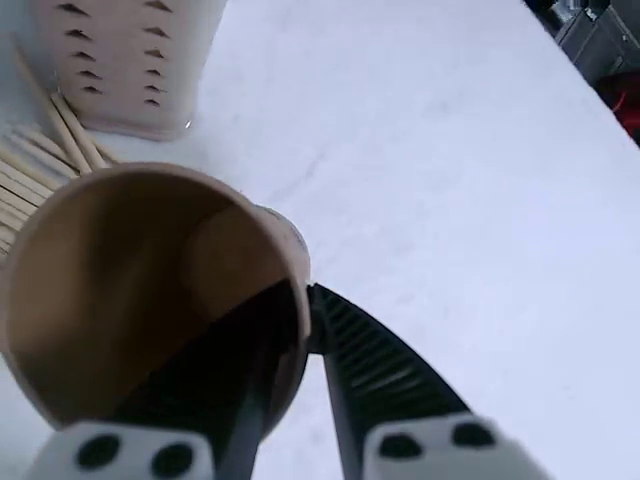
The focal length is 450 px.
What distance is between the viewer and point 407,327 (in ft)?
1.03

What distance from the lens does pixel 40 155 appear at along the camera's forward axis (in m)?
0.24

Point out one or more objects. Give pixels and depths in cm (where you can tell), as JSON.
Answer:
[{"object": "paper cup", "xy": [131, 260]}, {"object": "basket", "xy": [121, 60], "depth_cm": 20.9}]

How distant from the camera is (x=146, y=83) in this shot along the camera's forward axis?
22.5 centimetres

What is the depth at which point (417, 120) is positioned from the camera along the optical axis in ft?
1.11

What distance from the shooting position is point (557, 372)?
35.9 cm

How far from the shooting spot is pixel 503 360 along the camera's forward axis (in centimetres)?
34.2

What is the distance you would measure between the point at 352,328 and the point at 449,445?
0.04 m

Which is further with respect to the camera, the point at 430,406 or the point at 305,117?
the point at 305,117

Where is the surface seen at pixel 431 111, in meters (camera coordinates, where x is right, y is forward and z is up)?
(0.089, 0.346, 0.094)

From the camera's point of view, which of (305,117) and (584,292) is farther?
(584,292)

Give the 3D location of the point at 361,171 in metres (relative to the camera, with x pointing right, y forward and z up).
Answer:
(0.033, 0.316, 0.044)

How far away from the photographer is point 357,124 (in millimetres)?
320

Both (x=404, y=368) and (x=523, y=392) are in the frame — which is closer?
(x=404, y=368)

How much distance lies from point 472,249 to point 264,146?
174 mm

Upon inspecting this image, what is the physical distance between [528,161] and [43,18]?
1.135ft

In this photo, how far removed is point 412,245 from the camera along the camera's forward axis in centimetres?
32.5

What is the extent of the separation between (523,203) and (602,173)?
0.10 meters
